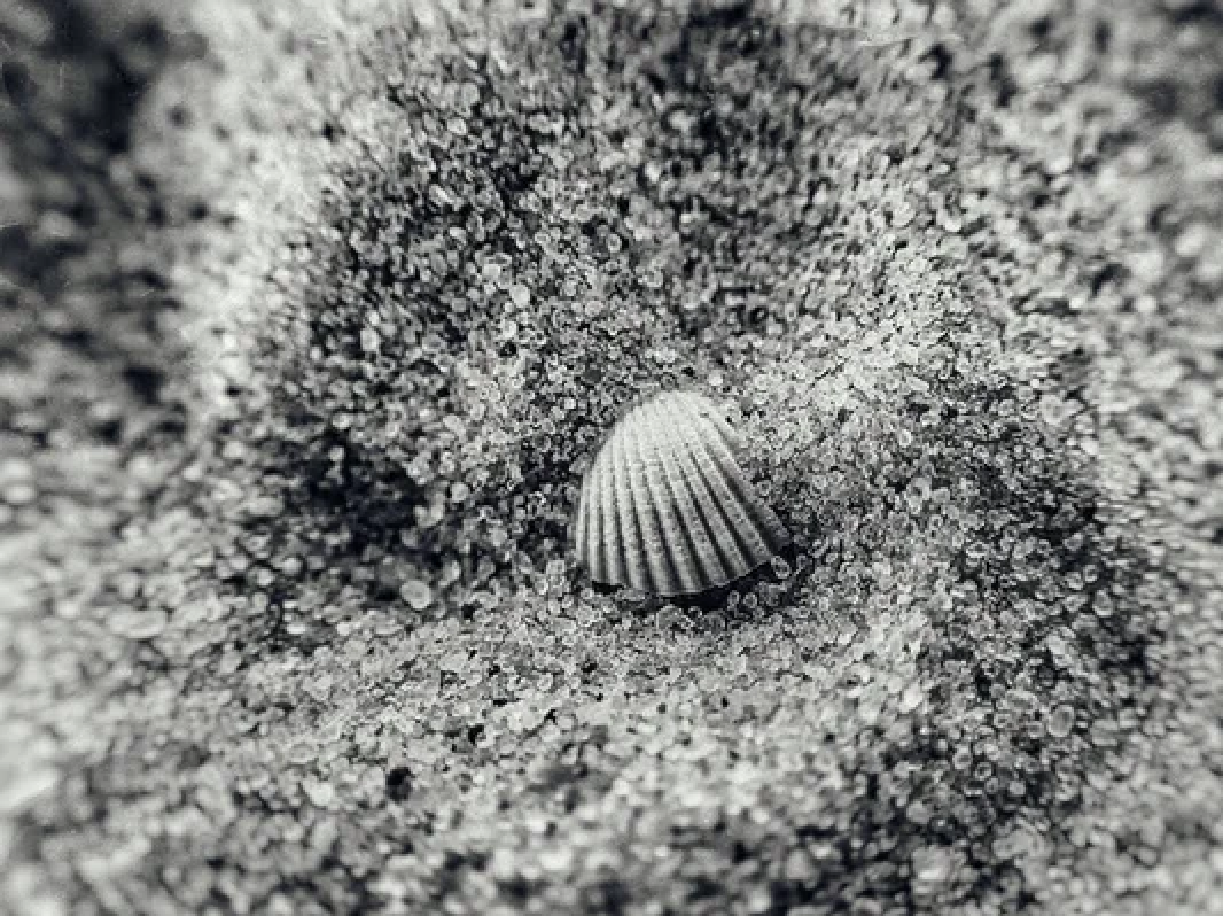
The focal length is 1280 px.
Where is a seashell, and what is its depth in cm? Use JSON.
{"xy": [673, 503], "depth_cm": 8.6}
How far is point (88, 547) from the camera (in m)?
0.07
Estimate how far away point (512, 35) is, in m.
0.08
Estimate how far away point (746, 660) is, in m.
0.08
